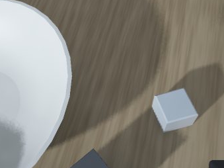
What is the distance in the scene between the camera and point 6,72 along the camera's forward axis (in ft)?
0.80

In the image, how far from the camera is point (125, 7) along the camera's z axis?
0.926ft

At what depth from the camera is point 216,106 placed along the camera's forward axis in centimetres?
23.0

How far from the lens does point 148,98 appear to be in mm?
234

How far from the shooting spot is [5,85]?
0.24m

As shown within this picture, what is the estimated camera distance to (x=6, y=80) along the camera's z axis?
241 mm

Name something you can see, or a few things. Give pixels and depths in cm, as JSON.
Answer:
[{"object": "cube", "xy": [174, 110], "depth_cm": 20.5}]

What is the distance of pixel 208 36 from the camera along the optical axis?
261mm

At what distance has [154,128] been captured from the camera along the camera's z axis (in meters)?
0.22
